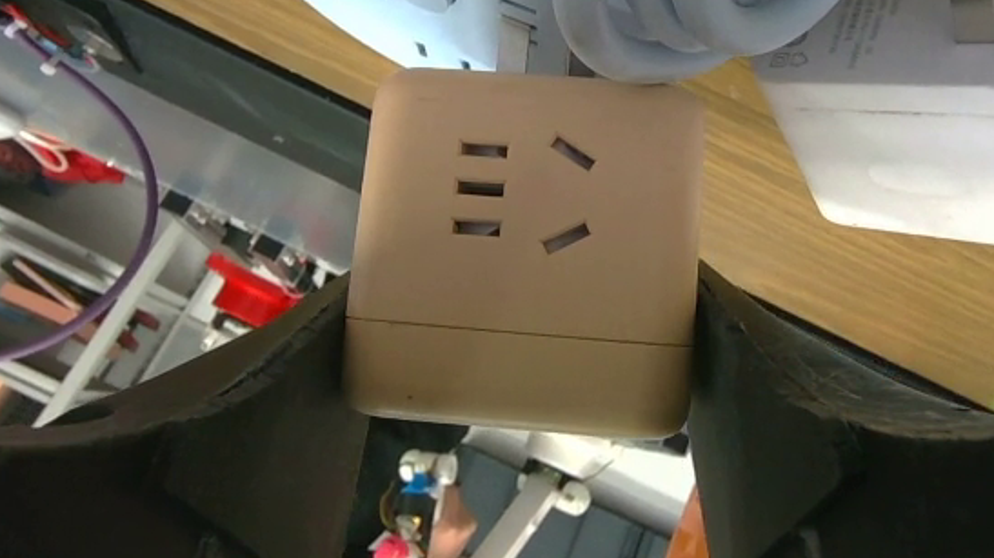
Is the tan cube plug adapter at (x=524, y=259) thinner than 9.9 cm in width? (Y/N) Y.
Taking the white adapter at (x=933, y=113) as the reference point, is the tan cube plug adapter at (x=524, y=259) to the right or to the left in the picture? Left.
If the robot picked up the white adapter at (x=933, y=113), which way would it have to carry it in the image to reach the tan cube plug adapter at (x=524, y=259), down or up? Down.
